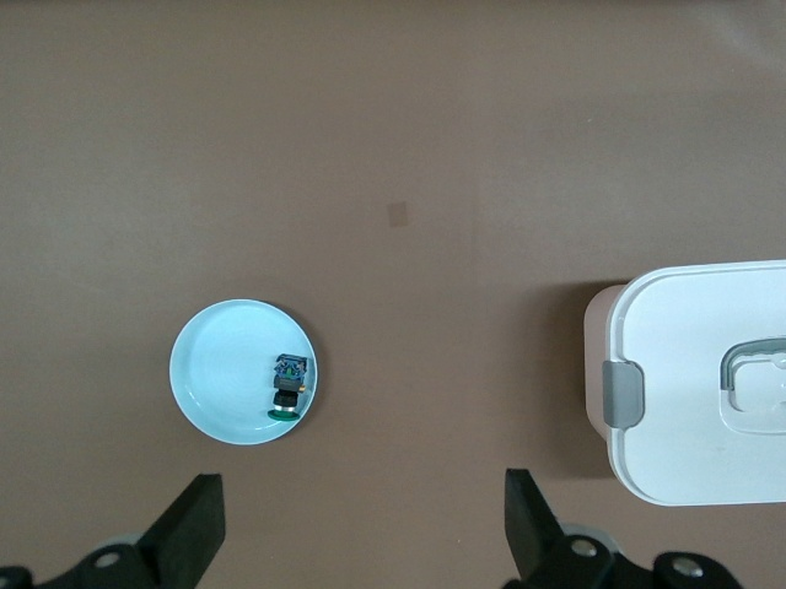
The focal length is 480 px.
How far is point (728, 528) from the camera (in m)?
0.621
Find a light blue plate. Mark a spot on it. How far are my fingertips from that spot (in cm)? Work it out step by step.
Where the fingertips would meet: at (367, 479), depth ≈ 16.4 cm
Light blue plate: at (227, 349), depth ≈ 60.4 cm
Ahead = object depth - fingertip depth = 60.4 - 16.4 = 44.0 cm
Right of the fingertips ≈ -20.4 cm
Down from the fingertips ≈ 0.0 cm
Straight-line distance = √(ahead² + right² + down²) = √(44.0² + (-20.4)² + 0.0²) = 48.5 cm
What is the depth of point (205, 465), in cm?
61.9
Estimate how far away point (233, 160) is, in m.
0.590
